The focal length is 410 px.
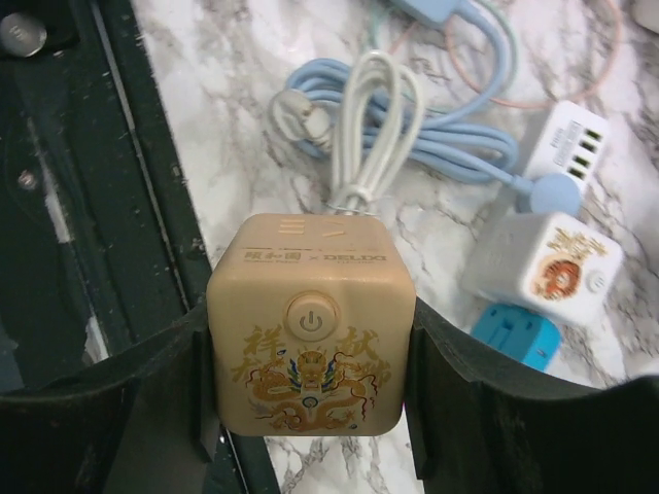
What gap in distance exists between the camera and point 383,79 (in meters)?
0.250

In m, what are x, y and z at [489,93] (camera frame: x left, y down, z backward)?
(-0.113, -0.112, -0.289)

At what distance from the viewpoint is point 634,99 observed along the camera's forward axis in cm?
33.2

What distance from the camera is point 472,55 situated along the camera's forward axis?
12.51 inches

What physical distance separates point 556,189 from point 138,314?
1.023ft

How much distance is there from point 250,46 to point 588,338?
35.8 cm

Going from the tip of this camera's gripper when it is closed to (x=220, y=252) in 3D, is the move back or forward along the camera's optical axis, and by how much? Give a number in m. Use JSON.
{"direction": "forward", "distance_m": 0.155}

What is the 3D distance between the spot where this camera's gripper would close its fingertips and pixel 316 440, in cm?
21.1

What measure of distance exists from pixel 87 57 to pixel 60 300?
0.586 feet

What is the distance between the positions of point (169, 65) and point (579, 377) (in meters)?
0.409

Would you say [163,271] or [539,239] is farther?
[163,271]

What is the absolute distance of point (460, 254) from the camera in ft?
1.056

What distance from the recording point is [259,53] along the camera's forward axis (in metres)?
0.302

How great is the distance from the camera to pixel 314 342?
0.354 ft

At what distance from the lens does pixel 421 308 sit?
120 millimetres

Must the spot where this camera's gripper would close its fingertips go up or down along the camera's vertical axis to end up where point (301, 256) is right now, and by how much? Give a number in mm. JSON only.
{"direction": "up", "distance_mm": 18}

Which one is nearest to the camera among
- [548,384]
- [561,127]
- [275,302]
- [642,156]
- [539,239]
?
[548,384]

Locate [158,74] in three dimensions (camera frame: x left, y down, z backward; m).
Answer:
(0.128, -0.129, -0.295)

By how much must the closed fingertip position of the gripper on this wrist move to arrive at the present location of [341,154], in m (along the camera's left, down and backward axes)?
(-0.012, -0.081, -0.113)

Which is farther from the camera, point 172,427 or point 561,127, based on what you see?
point 561,127

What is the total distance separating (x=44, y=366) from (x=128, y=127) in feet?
0.612

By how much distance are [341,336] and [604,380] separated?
1.098 ft

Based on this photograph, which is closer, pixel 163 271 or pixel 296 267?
pixel 296 267

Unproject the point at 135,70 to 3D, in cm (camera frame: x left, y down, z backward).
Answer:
(14.6, -13.2, -29.7)

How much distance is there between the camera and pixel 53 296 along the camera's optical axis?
11.48 inches

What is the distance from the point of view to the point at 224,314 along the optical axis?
4.12 inches

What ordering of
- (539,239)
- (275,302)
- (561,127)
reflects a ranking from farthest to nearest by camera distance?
(561,127) → (539,239) → (275,302)
